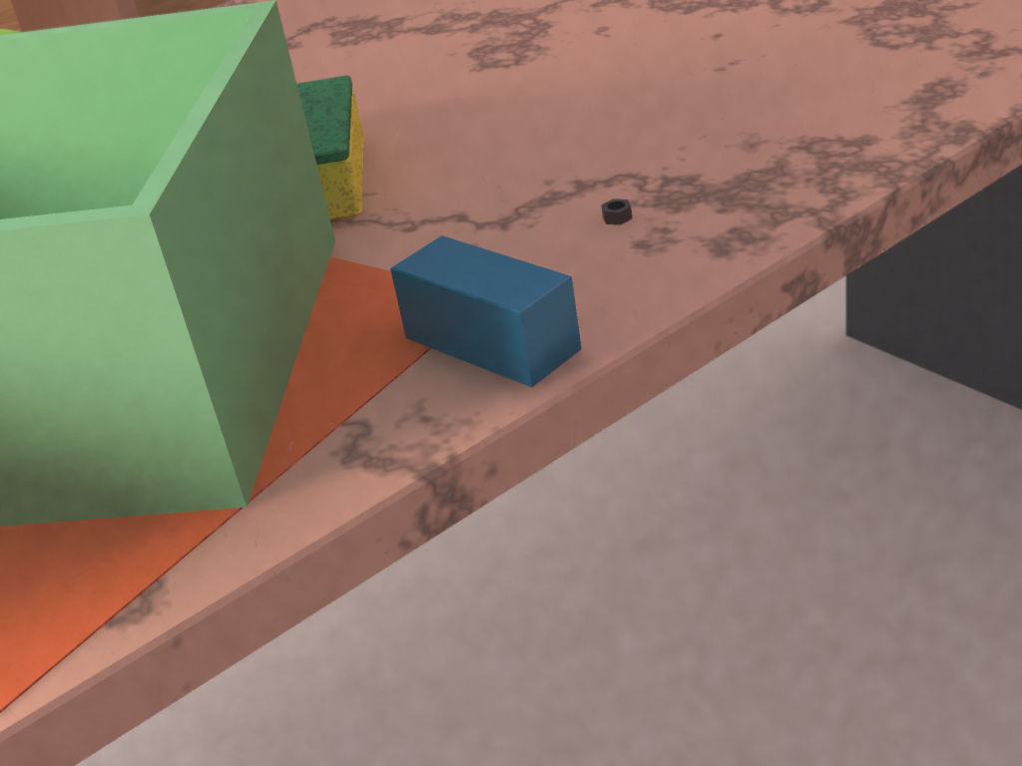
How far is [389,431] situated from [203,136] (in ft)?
0.42

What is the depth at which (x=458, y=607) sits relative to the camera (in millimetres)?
1412

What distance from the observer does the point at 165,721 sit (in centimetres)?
133.8

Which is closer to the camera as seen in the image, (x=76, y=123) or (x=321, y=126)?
(x=76, y=123)

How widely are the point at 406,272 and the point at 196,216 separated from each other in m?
0.10

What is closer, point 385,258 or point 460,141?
point 385,258

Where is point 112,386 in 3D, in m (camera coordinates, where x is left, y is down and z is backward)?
(0.136, 0.001, -0.454)

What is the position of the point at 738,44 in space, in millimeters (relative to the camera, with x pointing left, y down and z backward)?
(-134, -200, -782)

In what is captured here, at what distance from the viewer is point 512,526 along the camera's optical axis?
1509mm

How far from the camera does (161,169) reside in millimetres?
443

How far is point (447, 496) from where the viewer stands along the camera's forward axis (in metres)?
0.49

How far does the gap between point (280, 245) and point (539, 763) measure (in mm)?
798

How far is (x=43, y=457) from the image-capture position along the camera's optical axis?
18.65 inches

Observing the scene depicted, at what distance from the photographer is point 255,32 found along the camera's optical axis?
547 mm

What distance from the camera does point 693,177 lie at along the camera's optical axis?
650 millimetres

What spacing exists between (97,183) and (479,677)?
0.82 metres
